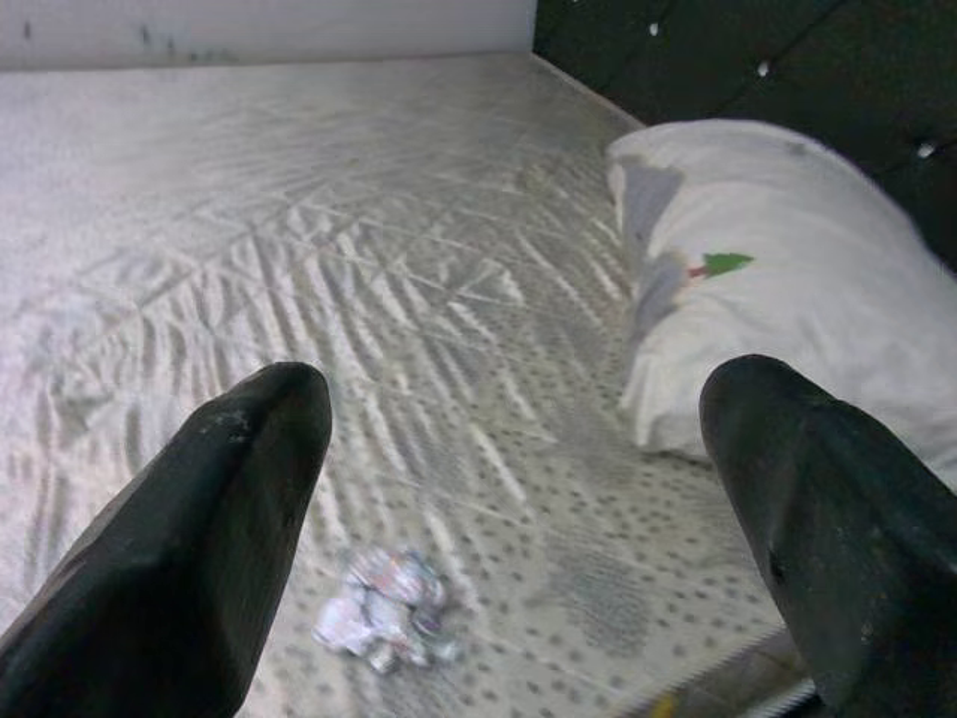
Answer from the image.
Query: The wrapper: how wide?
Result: 9.1 centimeters.
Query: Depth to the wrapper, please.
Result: 39.9 centimeters.
